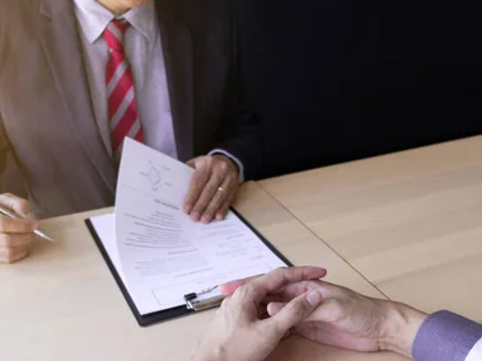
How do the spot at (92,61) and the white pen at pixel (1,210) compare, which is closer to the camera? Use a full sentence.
Between the spot at (92,61) and the white pen at pixel (1,210), the one closer to the camera is the white pen at pixel (1,210).

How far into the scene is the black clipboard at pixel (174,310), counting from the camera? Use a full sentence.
The distance between the lens and the black clipboard at pixel (174,310) is 3.9 ft.

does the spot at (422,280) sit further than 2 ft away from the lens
yep

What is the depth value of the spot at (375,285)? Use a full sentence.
The estimated depth of the spot at (375,285) from the camera is 4.1 ft.

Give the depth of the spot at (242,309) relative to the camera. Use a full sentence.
The spot at (242,309) has a depth from the camera of 3.6 ft.

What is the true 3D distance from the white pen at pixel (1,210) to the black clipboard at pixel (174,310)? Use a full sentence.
Measured point to point, the white pen at pixel (1,210) and the black clipboard at pixel (174,310) are 1.0 ft apart.

